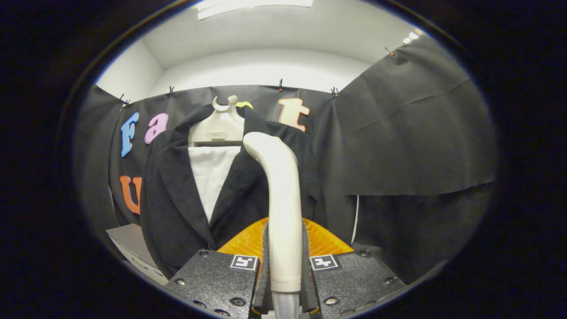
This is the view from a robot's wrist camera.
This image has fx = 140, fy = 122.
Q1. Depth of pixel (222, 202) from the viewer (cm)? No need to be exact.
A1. 19 centimetres or so.

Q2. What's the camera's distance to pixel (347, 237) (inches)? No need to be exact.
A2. That's 27 inches.

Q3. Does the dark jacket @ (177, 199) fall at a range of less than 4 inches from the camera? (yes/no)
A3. No

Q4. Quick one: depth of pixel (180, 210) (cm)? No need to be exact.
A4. 17 centimetres, roughly.

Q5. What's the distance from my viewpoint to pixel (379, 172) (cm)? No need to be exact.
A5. Its depth is about 53 centimetres.

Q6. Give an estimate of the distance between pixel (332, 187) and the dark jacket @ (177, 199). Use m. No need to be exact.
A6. The distance is about 0.78 metres.

